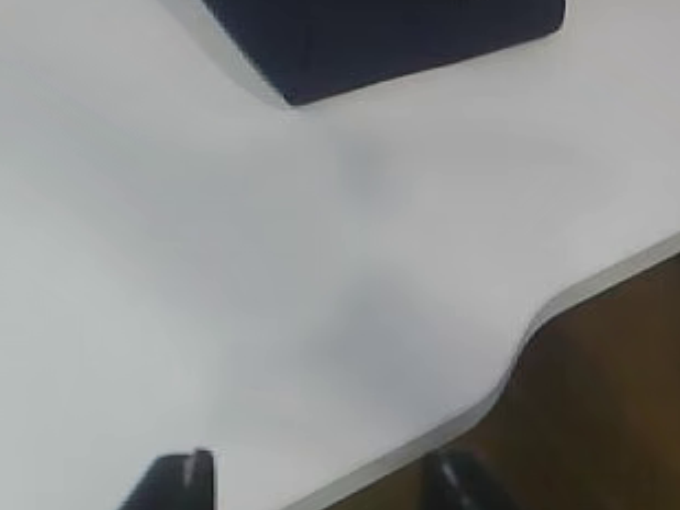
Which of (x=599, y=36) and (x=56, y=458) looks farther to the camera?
(x=599, y=36)

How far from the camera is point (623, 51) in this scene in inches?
19.23

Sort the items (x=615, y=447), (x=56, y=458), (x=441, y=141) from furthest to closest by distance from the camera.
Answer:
(x=615, y=447) > (x=441, y=141) > (x=56, y=458)

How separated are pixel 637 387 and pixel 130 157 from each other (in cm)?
99.3

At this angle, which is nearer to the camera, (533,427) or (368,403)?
(368,403)

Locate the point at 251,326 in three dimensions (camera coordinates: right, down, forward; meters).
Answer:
(-0.032, 0.026, 0.388)

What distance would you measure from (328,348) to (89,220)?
109 mm

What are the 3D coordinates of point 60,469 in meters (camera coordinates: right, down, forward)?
(-0.091, 0.070, 0.350)

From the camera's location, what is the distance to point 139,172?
17.06 inches

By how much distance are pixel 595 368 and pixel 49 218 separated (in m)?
1.011

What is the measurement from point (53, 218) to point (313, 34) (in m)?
0.126

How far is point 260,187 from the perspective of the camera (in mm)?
430

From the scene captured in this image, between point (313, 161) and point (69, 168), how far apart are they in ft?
0.325

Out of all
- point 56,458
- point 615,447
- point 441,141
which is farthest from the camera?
point 615,447

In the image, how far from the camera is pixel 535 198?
432mm

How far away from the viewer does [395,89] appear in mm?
469

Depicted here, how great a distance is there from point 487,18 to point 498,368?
0.518ft

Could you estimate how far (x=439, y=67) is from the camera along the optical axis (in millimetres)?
477

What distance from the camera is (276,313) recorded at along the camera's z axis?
0.392 m

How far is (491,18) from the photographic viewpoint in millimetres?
458

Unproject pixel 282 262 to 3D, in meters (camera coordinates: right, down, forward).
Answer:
(-0.022, 0.003, 0.407)

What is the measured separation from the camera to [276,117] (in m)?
0.455
